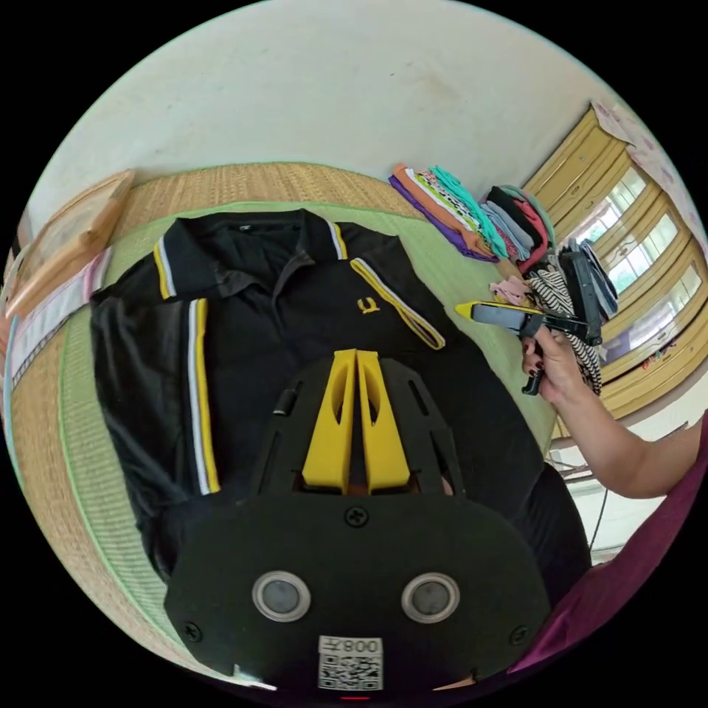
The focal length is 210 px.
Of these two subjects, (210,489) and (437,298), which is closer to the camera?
(210,489)

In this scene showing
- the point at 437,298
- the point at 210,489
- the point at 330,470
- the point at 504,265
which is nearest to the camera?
the point at 330,470

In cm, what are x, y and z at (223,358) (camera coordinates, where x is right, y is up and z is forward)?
(-16.6, 0.0, 22.4)

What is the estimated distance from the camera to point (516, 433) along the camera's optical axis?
13.69 inches

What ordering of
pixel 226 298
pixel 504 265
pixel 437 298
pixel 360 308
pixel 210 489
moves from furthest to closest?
pixel 504 265
pixel 437 298
pixel 360 308
pixel 226 298
pixel 210 489

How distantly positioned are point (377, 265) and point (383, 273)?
2.1cm

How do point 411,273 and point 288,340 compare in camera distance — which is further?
point 411,273

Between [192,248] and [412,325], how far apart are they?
0.409 m

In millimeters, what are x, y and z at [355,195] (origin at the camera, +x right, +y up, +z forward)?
(-4, 544, 560)

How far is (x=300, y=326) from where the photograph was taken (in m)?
0.281

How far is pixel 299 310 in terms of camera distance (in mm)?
287

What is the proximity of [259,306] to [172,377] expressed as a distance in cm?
15.0

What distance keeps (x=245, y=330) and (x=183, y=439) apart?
0.155m

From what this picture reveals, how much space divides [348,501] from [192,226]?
46.0cm

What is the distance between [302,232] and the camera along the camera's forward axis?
0.347 meters

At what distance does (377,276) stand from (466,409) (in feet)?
0.956

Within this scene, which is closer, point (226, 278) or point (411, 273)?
point (226, 278)

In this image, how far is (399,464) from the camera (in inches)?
2.56

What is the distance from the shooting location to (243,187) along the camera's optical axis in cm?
37.9

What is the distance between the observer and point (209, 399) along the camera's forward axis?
0.652 ft

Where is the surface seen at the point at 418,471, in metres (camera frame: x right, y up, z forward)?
(0.021, -0.039, 0.063)

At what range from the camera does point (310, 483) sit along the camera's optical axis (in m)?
0.060

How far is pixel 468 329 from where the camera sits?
0.457 m
